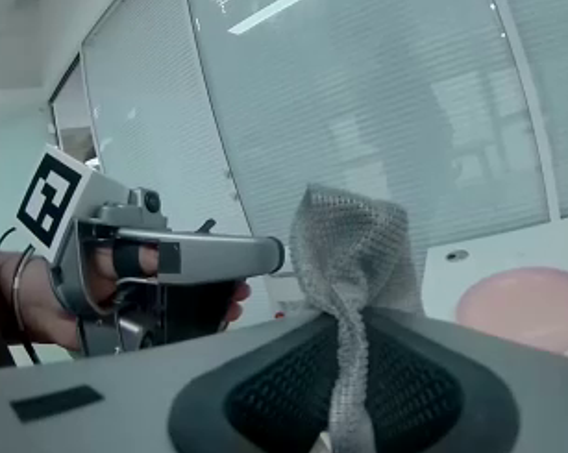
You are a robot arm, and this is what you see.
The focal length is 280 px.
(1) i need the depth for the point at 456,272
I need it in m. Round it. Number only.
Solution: 0.60
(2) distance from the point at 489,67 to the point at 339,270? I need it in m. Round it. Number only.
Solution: 0.80
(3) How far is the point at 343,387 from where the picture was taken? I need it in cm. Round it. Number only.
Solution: 10
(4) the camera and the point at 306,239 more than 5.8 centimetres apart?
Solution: yep
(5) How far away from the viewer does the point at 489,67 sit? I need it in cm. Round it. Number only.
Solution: 53
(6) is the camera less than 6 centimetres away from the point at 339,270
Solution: nope
